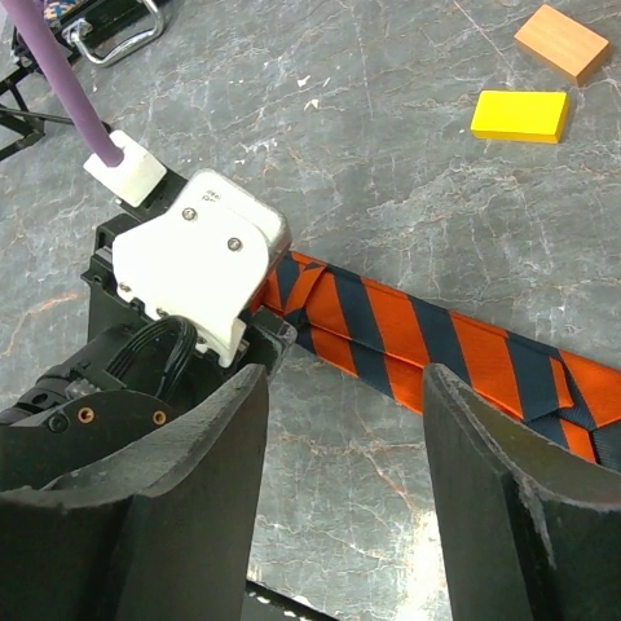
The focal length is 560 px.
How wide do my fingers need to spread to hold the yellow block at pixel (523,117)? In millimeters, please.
Best guess: 28 mm.

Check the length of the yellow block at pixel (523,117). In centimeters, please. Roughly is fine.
close to 5 cm

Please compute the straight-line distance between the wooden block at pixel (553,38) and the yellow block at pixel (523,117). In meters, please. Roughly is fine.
roughly 0.05 m

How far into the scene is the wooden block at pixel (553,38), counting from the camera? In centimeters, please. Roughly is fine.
31 cm or so.

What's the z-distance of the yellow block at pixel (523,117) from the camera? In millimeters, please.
The camera is 314 mm from the yellow block at pixel (523,117).

